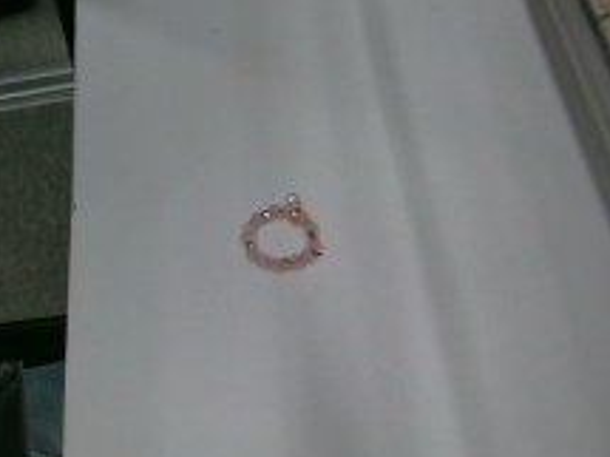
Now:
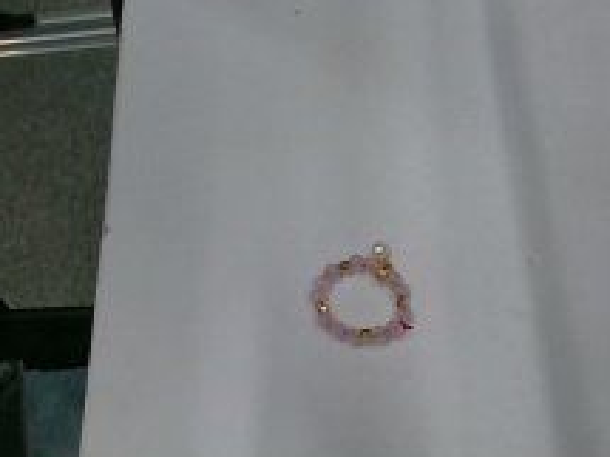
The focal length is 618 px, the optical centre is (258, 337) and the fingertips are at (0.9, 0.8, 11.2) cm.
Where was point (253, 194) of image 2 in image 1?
[190, 168]
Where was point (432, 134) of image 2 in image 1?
[327, 111]
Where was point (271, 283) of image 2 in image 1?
[209, 233]
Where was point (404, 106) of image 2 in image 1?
[304, 92]
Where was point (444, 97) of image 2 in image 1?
[334, 83]
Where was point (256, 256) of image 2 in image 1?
[196, 214]
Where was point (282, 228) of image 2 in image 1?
[215, 191]
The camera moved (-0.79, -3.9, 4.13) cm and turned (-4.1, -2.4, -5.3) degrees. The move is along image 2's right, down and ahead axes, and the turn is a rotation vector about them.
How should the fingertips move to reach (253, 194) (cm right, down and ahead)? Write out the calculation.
Match in image 1: (190, 168)
Lens distortion: small
Corrected for the turn = (190, 168) rotated by (4.1, 2.4, 5.3) degrees = (233, 116)
Parallax in y = 116 - 194 = -78 px
Pixels from centre = 116 - 337 = -221 px
Depth = (focal length * move down - pixels from centre * move ahead) / parallax = (618 * (-3.9) - (-221) * 4.13) / (-78) = (-2410.2 - (-912.73)) / (-78) = -1497.47 / (-78) = 19.2 cm
Right of the camera = (x - centre x) * depth / focal length = (253 - 258) * 19.2 / 618 = -0.2 cm
Down from the camera = (y - centre y) * depth / focal length = (194 - 337) * 19.2 / 618 = -4.4 cm
Offset = (right, down, depth) - fingertips = (-0.2, -4.4, 19.2) - (0.9, 0.8, 11.2) = (-1.1, -5.2, 8.0) cm
Between the fingers? no
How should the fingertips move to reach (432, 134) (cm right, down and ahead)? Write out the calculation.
Match in image 1: (327, 111)
Lens distortion: small
Corrected for the turn = (327, 111) rotated by (4.1, 2.4, 5.3) degrees = (379, 67)
Parallax in y = 67 - 134 = -67 px
Pixels from centre = 67 - 337 = -270 px
Depth = (focal length * move down - pixels from centre * move ahead) / parallax = (618 * (-3.9) - (-270) * 4.13) / (-67) = (-2410.2 - (-1115.1)) / (-67) = -1295.1 / (-67) = 19.3 cm
Right of the camera = (x - centre x) * depth / focal length = (432 - 258) * 19.3 / 618 = 5.4 cm
Down from the camera = (y - centre y) * depth / focal length = (134 - 337) * 19.3 / 618 = -6.3 cm
Offset = (right, down, depth) - fingertips = (5.4, -6.3, 19.3) - (0.9, 0.8, 11.2) = (4.5, -7.1, 8.1) cm
Between the fingers? no
